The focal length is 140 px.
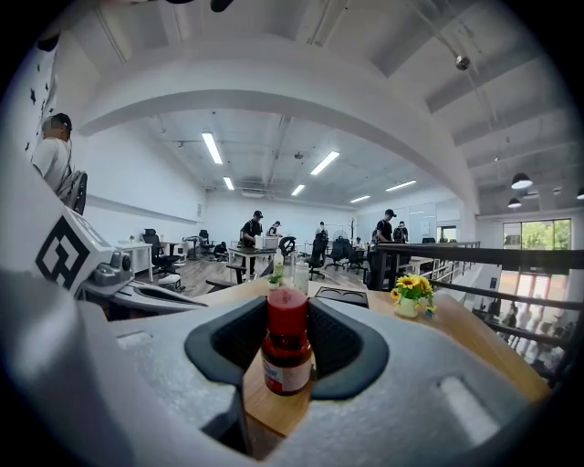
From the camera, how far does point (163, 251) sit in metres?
2.990

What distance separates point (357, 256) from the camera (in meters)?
3.742

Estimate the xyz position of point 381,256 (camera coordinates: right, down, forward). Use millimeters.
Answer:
(850, 230, 1144)

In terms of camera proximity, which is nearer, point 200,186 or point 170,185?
point 170,185

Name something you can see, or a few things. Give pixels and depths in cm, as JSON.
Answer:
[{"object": "small bottle", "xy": [286, 341], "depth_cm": 8.5}]

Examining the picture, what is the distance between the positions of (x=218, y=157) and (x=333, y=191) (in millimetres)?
4685

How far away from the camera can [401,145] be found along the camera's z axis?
3.935ft

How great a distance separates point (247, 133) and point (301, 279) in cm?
347.8

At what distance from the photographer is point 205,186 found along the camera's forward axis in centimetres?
519.8

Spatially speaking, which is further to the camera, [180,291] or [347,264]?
[347,264]

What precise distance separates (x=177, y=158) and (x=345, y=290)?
5.126 meters

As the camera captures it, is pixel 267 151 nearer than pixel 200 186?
Yes

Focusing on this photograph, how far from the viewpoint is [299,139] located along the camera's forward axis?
10.183ft

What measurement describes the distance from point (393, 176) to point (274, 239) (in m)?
4.730

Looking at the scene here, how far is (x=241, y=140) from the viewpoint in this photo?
3.016 metres

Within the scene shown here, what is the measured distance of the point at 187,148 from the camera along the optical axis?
288.2 cm

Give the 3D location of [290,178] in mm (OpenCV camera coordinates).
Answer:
(-11, -2145, 5271)

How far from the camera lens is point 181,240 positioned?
4.142 metres
